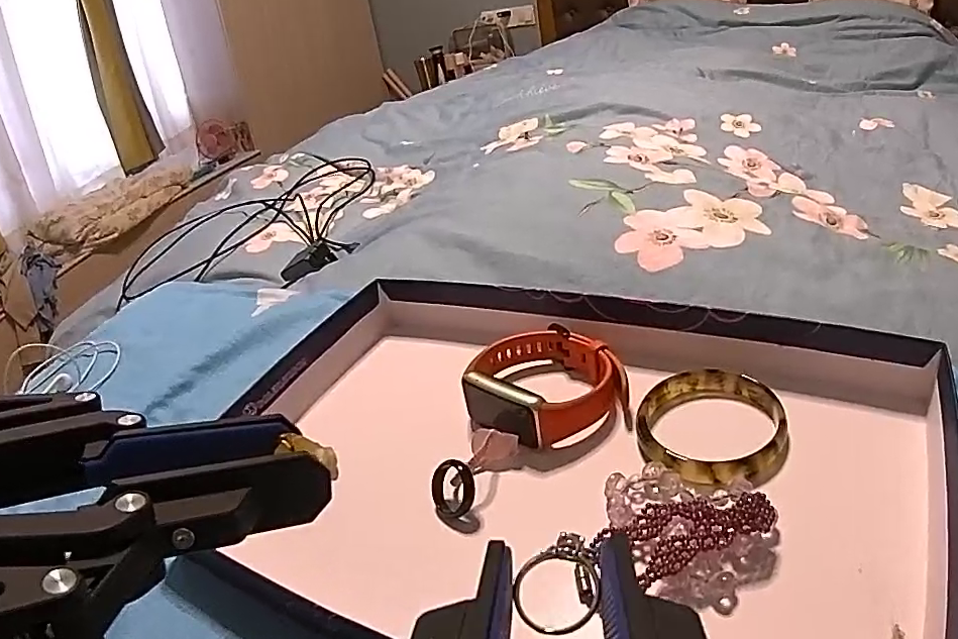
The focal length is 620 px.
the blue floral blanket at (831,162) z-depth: 72.8 centimeters.
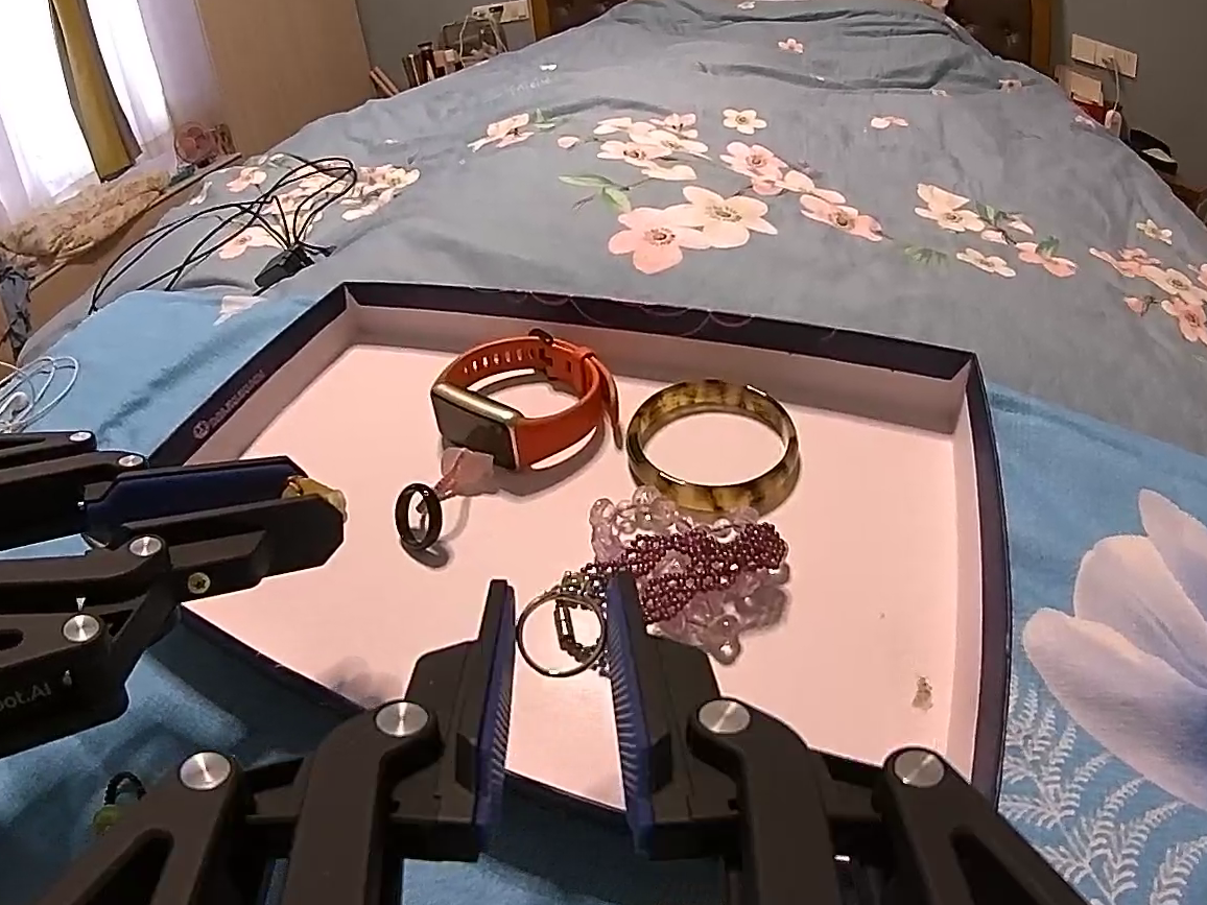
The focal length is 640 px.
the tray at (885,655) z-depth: 16.0 centimeters.
